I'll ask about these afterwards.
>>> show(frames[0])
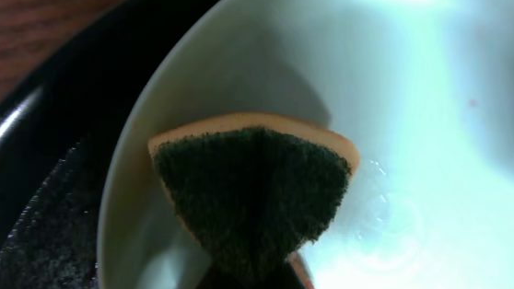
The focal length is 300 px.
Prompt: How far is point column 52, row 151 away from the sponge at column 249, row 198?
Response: 6.2 cm

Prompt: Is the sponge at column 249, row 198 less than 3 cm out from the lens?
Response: No

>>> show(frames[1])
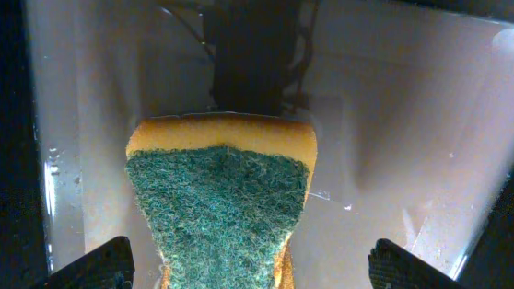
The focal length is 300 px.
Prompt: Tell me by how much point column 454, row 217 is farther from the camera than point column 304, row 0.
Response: 2.9 cm

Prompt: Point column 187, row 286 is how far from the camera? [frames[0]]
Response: 9.4 cm

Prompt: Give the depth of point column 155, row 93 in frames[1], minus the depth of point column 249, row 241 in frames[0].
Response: 2.6 cm

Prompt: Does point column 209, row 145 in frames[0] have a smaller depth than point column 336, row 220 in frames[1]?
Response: Yes

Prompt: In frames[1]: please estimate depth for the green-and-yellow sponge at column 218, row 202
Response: 8.1 cm

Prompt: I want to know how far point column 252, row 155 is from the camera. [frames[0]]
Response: 7.4 cm

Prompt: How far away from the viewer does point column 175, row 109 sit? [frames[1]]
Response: 10.1 cm

